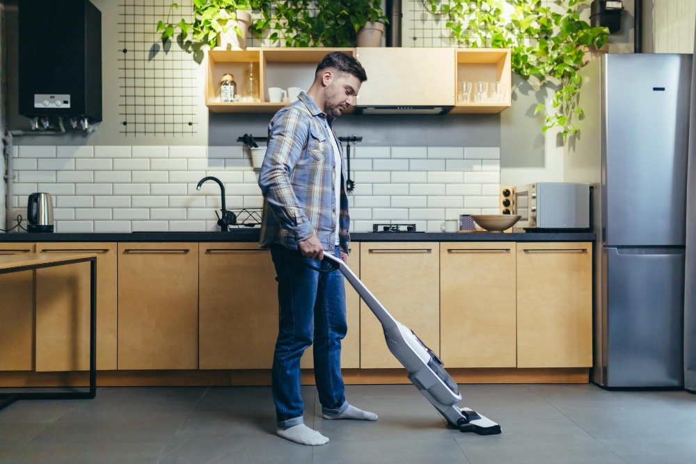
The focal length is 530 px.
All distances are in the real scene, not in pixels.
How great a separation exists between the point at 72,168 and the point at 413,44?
238 centimetres

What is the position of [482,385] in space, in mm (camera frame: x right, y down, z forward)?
(740, 841, 2891)

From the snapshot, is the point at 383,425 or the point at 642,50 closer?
the point at 383,425

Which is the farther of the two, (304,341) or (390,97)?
(390,97)

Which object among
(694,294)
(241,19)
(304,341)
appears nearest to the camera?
(304,341)

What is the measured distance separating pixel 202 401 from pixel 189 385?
0.99ft

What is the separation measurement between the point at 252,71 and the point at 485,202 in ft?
5.72

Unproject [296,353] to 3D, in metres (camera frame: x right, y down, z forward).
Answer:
(-0.20, 0.48, 2.06)

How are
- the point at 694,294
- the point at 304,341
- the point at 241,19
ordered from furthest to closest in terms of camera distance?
the point at 241,19, the point at 694,294, the point at 304,341

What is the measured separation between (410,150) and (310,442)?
206 cm

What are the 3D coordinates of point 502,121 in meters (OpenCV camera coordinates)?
(1.02, -0.73, 3.49)

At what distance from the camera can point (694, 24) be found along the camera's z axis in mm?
2934

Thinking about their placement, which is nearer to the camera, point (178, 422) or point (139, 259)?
point (178, 422)

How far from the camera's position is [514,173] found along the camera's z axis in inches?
138

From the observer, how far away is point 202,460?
1.89 m

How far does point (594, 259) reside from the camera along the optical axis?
2889mm

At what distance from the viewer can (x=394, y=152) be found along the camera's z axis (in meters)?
3.47

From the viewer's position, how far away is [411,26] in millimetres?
3473

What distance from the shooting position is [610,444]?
2020 millimetres

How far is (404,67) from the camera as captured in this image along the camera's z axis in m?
3.14

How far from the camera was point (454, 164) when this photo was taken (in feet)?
11.4

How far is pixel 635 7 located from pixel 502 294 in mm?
2160

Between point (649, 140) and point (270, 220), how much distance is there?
210cm
